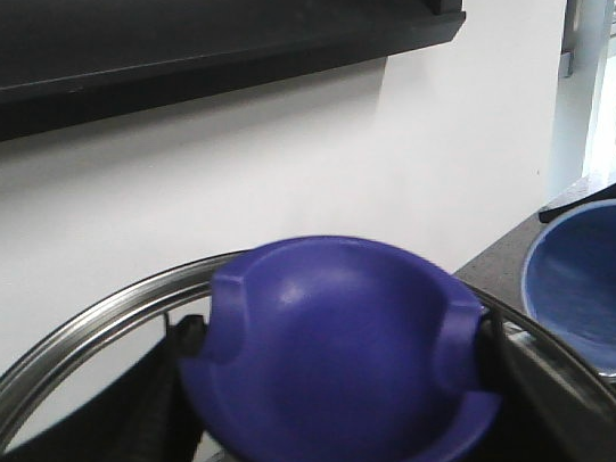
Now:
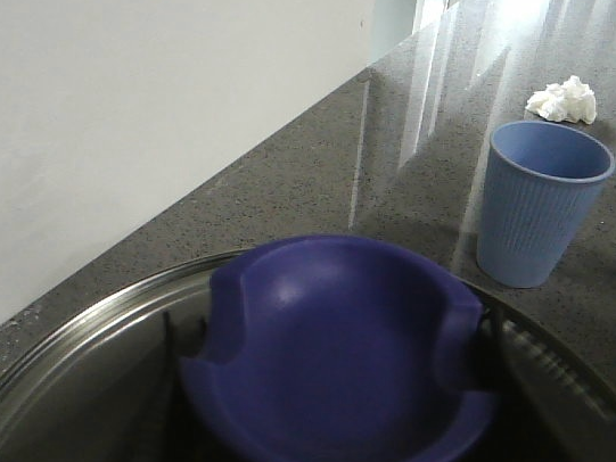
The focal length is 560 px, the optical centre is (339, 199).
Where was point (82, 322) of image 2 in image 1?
moved
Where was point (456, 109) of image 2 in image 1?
out of view
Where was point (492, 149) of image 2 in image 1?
out of view
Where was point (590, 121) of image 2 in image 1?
out of view
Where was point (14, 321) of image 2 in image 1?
hidden
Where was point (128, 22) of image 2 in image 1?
[380, 194]
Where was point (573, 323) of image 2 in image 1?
out of view
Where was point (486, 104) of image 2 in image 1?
out of view
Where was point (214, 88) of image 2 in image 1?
[426, 232]
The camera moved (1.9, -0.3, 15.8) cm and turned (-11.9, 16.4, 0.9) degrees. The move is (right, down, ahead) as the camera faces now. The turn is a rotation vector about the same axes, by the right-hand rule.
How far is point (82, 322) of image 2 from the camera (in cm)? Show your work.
Same point in image 1: it moved, so can't triangulate
Estimated depth ≈ 17.2 cm
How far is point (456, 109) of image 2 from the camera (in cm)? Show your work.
Same point in image 1: out of view, so can't triangulate
Estimated depth ≈ 66.8 cm
